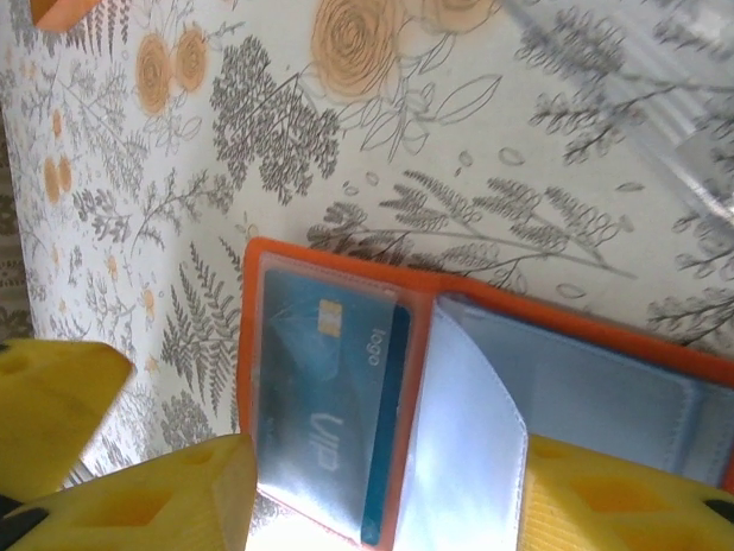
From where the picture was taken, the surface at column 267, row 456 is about 17.3 cm away.
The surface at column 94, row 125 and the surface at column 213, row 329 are 18.0 cm apart.
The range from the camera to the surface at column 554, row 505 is 6.3 cm.
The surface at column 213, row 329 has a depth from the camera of 23.7 cm.
